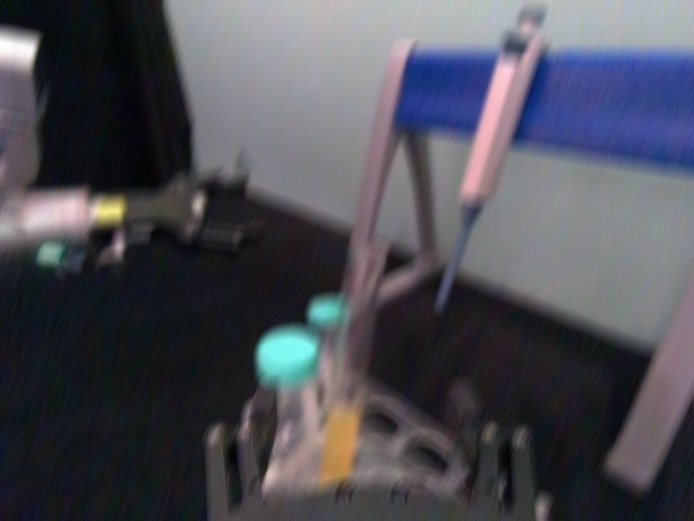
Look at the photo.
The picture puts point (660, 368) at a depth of twenty-seven centimetres.
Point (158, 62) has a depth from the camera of eighty-nine centimetres.
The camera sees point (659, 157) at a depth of twenty-seven centimetres.
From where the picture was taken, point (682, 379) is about twenty-six centimetres away.
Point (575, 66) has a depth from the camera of thirty centimetres.
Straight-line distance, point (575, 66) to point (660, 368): twenty-one centimetres.
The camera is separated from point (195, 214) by forty centimetres.
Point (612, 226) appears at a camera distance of forty-two centimetres.
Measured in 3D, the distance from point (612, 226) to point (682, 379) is nineteen centimetres.
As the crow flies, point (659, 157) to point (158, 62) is ninety-three centimetres.
